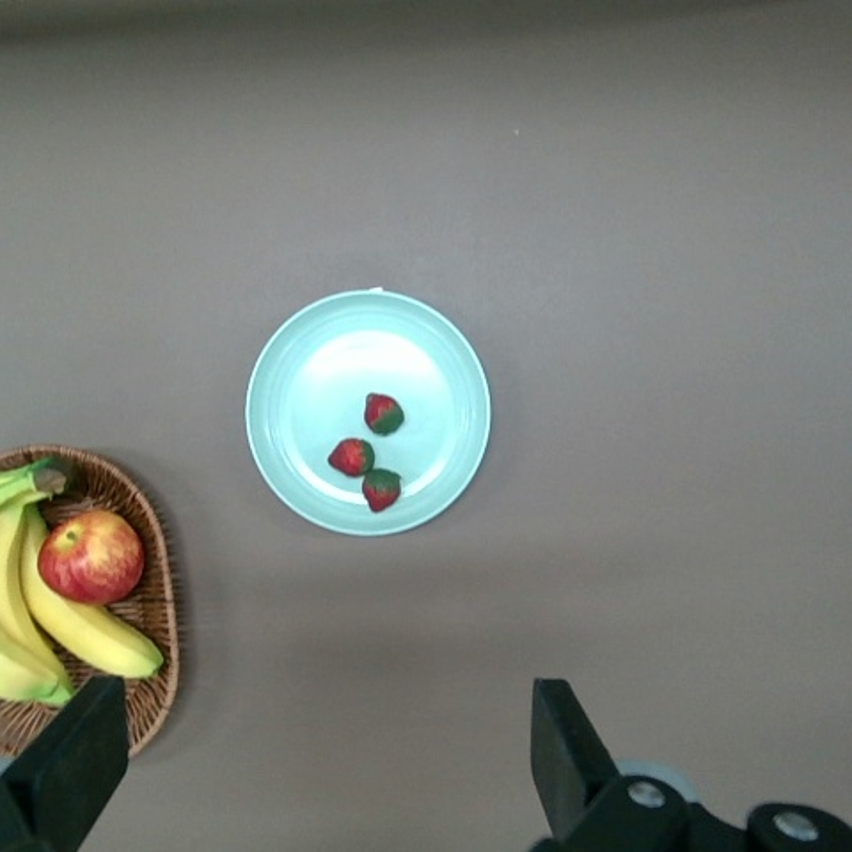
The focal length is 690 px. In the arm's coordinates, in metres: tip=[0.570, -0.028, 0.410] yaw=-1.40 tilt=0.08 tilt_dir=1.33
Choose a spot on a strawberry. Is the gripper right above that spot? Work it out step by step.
Strawberry: at (382, 483)
Going straight down, the gripper lands at: (398, 481)
Error right in the image: about -0.013 m
Error up in the image: about 0.000 m
Image right, in the arm's axes = (cos(yaw), sin(yaw)) = (cos(-1.40), sin(-1.40)) = (0.170, -0.985)
Image up, in the arm's axes = (-sin(yaw), cos(yaw)) = (0.985, 0.170)
Move = error right * image right + error up * image up = -0.013 * (0.170, -0.985) + 0.000 * (0.985, 0.170) = (-0.002, 0.013) m
Goal = tip + move = (0.570, -0.028) + (-0.002, 0.013) = (0.568, -0.015) m
Distance to move = sqrt((-0.002)^2 + 0.013^2) = 0.013 m
Lined up (within 0.02 m)? 0.013 < 0.02, so yes
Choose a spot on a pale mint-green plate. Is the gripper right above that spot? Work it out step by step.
Pale mint-green plate: at (355, 345)
Going straight down, the gripper lands at: (398, 481)
Error right in the image: about -0.034 m
Error up in the image: about 0.112 m
Image right, in the arm's axes = (cos(yaw), sin(yaw)) = (cos(-1.40), sin(-1.40)) = (0.170, -0.985)
Image up, in the arm's axes = (-sin(yaw), cos(yaw)) = (0.985, 0.170)
Move = error right * image right + error up * image up = -0.034 * (0.170, -0.985) + 0.112 * (0.985, 0.170) = (0.105, 0.053) m
Goal = tip + move = (0.570, -0.028) + (0.105, 0.053) = (0.675, 0.025) m
Distance to move = sqrt(0.105^2 + 0.053^2) = 0.118 m
Lined up (within 0.02 m)? 0.118 >= 0.02, so no
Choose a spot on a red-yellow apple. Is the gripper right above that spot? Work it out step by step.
Red-yellow apple: at (91, 558)
Going straight down, the gripper lands at: (398, 481)
Error right in the image: about -0.237 m
Error up in the image: about -0.049 m
Image right, in the arm's axes = (cos(yaw), sin(yaw)) = (cos(-1.40), sin(-1.40)) = (0.170, -0.985)
Image up, in the arm's axes = (-sin(yaw), cos(yaw)) = (0.985, 0.170)
Move = error right * image right + error up * image up = -0.237 * (0.170, -0.985) + (-0.049) * (0.985, 0.170) = (-0.089, 0.225) m
Goal = tip + move = (0.570, -0.028) + (-0.089, 0.225) = (0.481, 0.197) m
Distance to move = sqrt((-0.089)^2 + 0.225^2) = 0.242 m
Lined up (within 0.02 m)? 0.242 >= 0.02, so no
